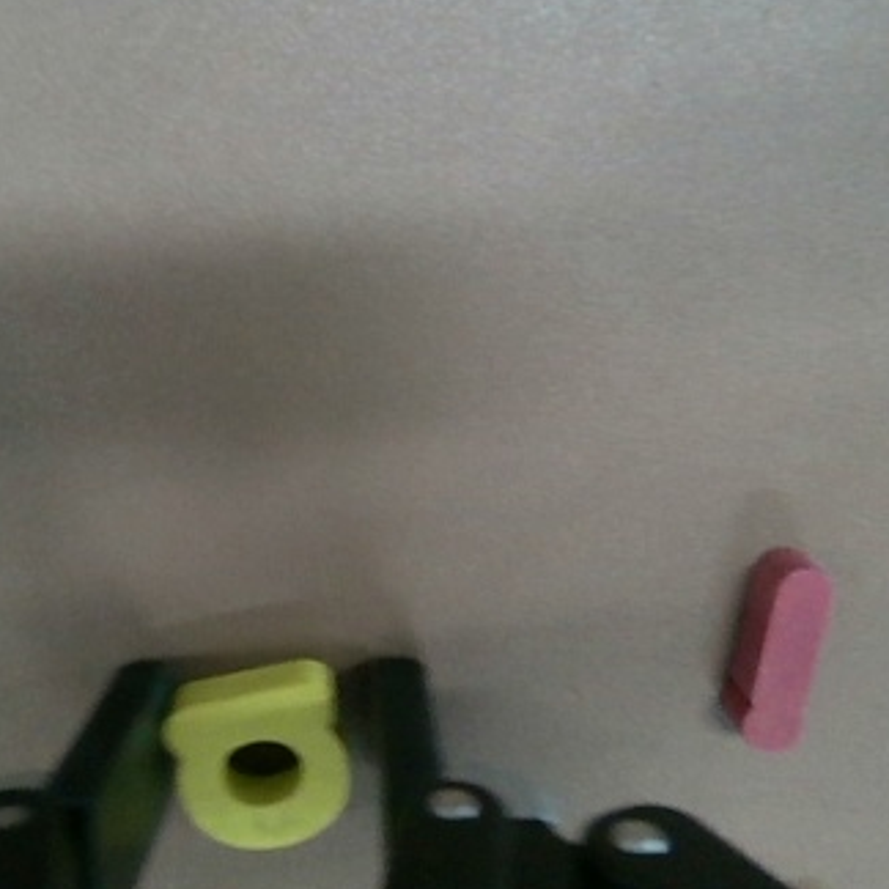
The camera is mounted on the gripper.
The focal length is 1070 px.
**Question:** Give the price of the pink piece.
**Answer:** Can't tell from the photo

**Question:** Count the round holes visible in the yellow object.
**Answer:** There is one round hole in the yellow object.

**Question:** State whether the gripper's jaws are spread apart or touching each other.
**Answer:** Spread apart

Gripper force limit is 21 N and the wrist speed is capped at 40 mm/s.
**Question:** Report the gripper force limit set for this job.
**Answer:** 21 N

